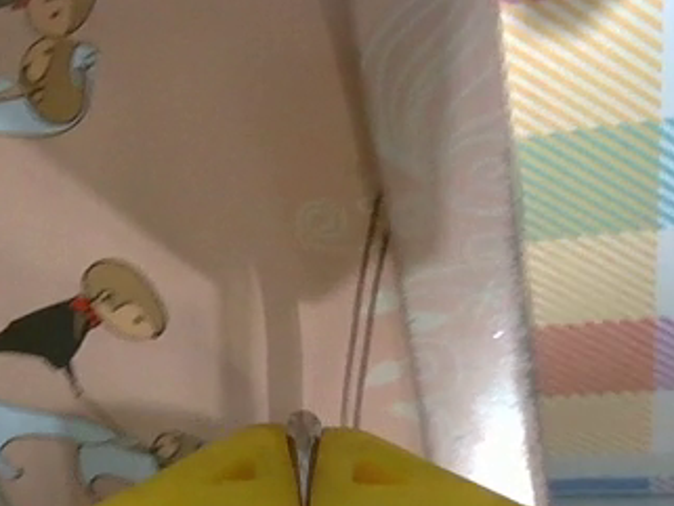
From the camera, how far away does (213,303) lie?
10.7 cm

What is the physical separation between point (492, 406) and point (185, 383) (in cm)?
4.1

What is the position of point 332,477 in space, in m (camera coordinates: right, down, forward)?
(-0.001, 0.021, 0.080)

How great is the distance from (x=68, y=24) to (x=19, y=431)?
6.6cm

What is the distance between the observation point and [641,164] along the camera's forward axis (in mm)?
489

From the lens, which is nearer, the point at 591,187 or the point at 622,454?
the point at 591,187

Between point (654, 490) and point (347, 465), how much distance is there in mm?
745

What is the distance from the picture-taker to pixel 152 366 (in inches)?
4.52

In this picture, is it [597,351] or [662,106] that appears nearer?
[662,106]

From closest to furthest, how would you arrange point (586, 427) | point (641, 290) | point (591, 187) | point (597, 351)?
point (591, 187)
point (641, 290)
point (597, 351)
point (586, 427)

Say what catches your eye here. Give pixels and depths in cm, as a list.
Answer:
- slim grey key [303,439]: 8.9 cm

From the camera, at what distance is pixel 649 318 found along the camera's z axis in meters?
0.59

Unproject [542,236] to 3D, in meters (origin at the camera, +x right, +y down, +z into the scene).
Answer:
(0.131, -0.012, 0.537)

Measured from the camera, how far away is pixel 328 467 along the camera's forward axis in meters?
0.08

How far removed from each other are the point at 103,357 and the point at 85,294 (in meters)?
0.01

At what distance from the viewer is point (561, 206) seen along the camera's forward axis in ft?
1.70

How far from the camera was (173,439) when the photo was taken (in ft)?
0.40

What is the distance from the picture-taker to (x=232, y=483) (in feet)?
0.26
